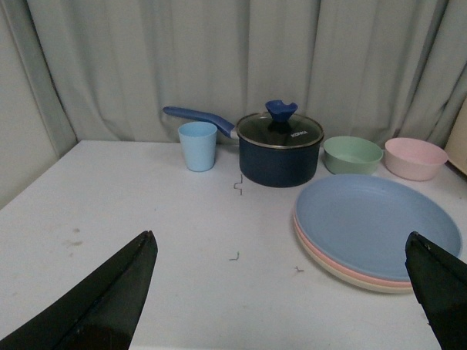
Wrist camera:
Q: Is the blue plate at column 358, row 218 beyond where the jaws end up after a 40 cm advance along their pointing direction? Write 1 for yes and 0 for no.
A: 0
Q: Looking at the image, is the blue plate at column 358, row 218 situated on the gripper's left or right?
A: Right.
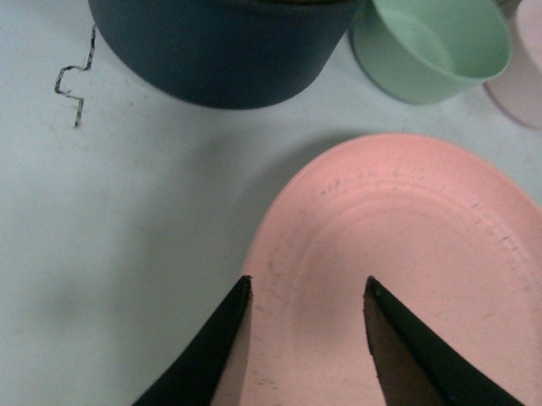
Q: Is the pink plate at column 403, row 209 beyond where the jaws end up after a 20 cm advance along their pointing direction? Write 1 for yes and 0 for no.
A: 0
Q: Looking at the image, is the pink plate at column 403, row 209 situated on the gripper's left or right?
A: Right.
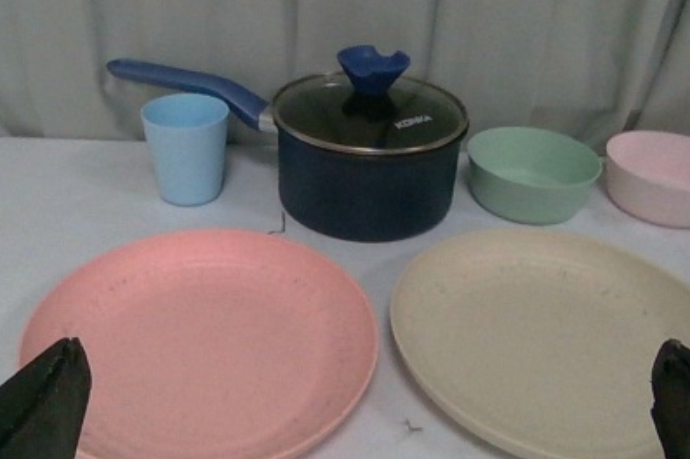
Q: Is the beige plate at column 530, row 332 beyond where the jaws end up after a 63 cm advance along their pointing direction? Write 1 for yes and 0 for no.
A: 0
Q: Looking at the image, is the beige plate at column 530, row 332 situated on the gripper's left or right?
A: Right.
